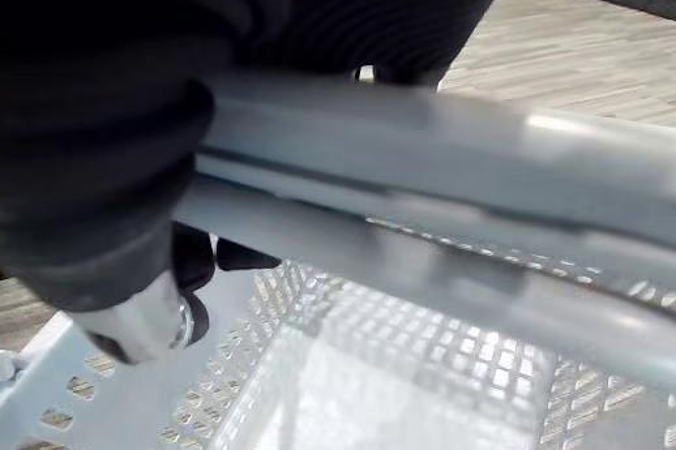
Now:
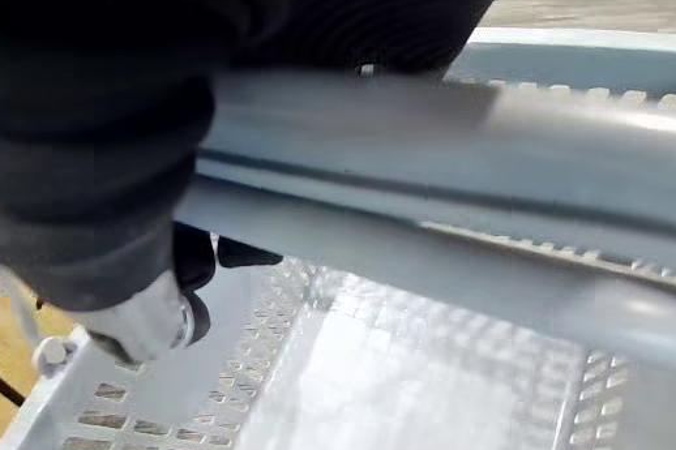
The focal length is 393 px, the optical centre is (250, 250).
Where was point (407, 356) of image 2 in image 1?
[272, 351]
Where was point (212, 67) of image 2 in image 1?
on the gripper
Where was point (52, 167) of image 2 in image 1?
on the gripper
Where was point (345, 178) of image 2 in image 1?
on the gripper
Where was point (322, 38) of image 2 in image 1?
on the gripper
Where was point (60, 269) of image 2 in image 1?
on the gripper
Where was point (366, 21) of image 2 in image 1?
on the gripper
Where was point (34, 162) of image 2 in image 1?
on the gripper
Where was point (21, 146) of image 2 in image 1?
on the gripper
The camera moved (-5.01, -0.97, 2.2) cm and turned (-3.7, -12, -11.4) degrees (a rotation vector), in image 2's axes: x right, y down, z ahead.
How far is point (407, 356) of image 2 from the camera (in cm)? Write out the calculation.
In image 1: (272, 351)
Lens distortion: small
Corrected for the turn = (272, 351) rotated by (3.7, 12, 11.4) degrees = (337, 338)
Shift in x = 337 - 407 = -70 px
Pixels from centre = 337 - 250 = 87 px
Depth = (focal length × move right - pixels from centre × move ahead) / shift = (393 × (-5.01) - 87 × 2.2) / (-70) = (-1968.93 - 191.4) / (-70) = -2160.33 / (-70) = 30.9 cm
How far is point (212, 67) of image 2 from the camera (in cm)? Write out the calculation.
In image 1: it moves with the camera, so can't triangulate
Depth ≈ 5.4 cm
